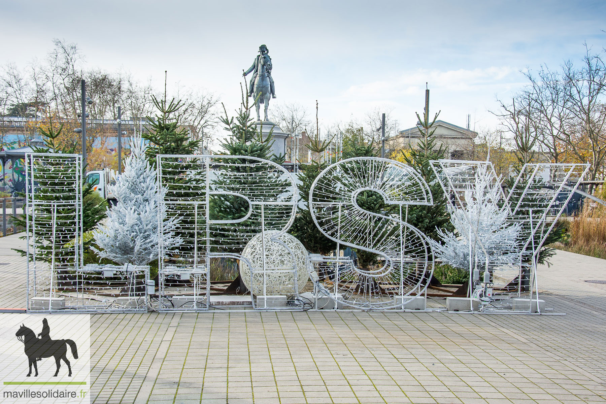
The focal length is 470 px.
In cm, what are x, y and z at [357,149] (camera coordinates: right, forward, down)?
(107, 929, -104)

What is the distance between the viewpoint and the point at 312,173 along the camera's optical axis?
941cm

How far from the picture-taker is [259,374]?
15.7 feet

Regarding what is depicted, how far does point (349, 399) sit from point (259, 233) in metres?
4.09

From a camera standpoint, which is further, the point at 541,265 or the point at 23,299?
the point at 541,265

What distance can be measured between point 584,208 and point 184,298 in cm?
1367

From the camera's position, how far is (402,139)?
4459 cm

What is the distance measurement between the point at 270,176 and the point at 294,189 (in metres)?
0.84

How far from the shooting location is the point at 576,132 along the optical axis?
22297mm

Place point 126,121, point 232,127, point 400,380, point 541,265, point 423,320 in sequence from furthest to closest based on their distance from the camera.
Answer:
point 126,121
point 541,265
point 232,127
point 423,320
point 400,380

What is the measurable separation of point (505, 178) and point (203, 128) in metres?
27.5

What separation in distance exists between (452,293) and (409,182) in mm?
2606

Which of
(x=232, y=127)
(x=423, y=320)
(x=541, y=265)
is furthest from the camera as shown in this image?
(x=541, y=265)

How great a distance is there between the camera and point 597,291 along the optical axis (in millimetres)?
9617

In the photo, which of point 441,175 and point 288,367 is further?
point 441,175

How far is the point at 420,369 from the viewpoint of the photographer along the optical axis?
502cm

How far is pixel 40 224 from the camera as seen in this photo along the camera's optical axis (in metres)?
8.53

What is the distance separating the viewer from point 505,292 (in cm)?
891

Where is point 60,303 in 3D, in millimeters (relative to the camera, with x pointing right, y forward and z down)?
(-3591, 6996, 1510)

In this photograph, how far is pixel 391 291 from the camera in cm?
868

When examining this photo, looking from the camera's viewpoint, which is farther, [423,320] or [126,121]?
[126,121]

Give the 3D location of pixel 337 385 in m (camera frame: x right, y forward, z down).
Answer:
(0.33, 4.55, 1.77)

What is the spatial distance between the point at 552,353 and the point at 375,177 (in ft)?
11.4
